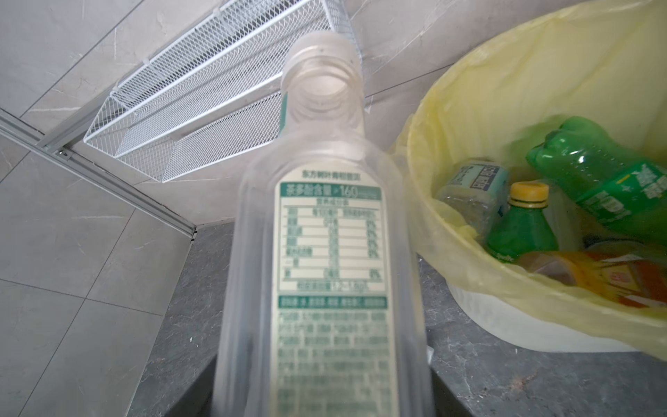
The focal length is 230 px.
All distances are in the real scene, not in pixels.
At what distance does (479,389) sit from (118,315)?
870mm

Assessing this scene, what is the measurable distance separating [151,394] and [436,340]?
68.5 centimetres

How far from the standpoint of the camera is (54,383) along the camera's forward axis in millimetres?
542

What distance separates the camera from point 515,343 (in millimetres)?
328

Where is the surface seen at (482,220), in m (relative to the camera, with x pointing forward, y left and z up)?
(0.237, -0.166, -0.012)

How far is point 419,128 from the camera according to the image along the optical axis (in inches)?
8.92

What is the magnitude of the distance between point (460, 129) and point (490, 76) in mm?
56

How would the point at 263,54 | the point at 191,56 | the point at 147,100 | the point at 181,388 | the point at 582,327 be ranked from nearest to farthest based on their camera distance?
1. the point at 582,327
2. the point at 263,54
3. the point at 147,100
4. the point at 191,56
5. the point at 181,388

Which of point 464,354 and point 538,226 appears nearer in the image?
point 538,226

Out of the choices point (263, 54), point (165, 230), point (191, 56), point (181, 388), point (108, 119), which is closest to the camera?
point (263, 54)

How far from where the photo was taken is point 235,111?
1.470 feet

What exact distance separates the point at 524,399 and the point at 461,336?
8.9 centimetres

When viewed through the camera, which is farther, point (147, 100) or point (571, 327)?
point (147, 100)

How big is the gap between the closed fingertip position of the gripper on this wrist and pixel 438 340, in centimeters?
37.6

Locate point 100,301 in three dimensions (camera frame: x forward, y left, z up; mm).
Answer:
(639, 596, -237)

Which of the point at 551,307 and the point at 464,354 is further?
the point at 464,354

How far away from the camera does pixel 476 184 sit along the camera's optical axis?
0.863 ft

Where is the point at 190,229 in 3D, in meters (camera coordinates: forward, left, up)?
(0.882, 0.483, -0.074)

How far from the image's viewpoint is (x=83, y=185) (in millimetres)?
646

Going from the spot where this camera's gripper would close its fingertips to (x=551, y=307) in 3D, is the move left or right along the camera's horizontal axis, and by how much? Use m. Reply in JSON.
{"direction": "right", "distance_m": 0.130}

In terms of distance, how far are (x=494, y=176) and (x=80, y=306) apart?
3.029 ft

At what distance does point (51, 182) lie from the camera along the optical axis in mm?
590

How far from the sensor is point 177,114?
347 mm

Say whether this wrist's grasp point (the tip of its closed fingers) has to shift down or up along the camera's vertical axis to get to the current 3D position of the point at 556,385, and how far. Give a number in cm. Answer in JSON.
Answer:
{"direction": "down", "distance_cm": 16.4}

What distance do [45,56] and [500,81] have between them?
0.703 metres

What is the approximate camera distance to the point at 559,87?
0.258 m

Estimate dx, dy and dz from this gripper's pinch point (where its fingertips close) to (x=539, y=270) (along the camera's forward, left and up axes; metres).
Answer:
(0.105, -0.190, 0.001)
